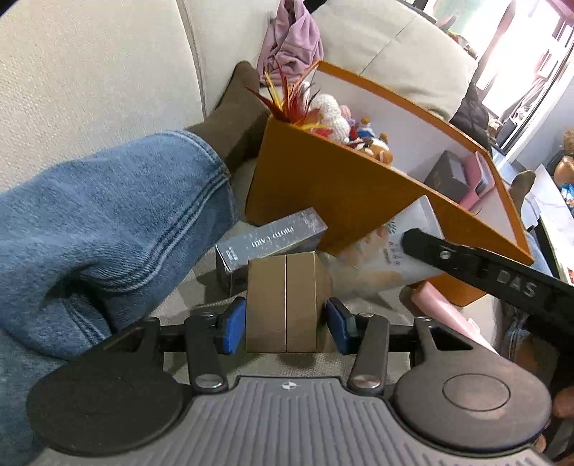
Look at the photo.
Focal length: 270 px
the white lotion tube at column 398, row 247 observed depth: 17.2 cm
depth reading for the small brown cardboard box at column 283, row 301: 13.3 cm
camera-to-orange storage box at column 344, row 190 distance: 20.5 cm
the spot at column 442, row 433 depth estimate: 3.9 cm
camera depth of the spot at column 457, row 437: 3.7 cm
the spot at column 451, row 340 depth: 7.4 cm
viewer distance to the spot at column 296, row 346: 12.3 cm
